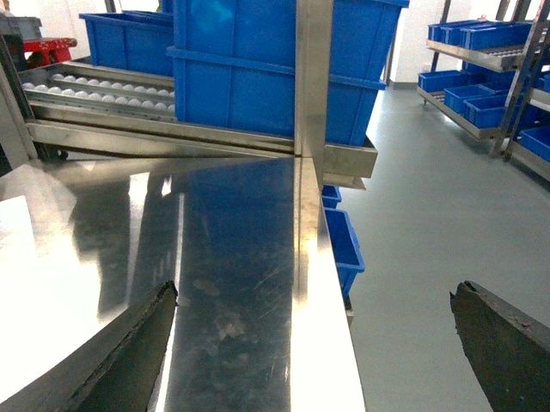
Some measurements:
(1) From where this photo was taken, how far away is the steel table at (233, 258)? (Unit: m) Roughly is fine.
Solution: 0.45
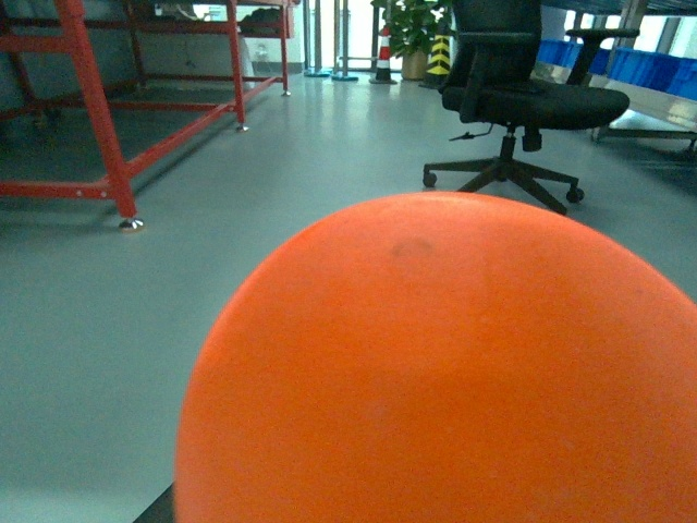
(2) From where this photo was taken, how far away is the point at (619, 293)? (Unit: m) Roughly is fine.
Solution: 0.08
